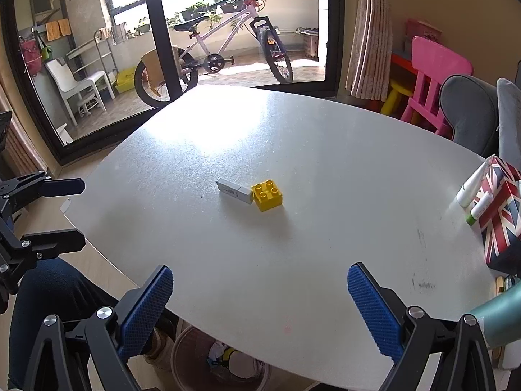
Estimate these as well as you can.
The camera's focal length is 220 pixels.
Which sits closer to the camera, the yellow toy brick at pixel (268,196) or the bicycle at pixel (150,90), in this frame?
yellow toy brick
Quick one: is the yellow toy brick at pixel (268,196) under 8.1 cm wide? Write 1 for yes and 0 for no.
1
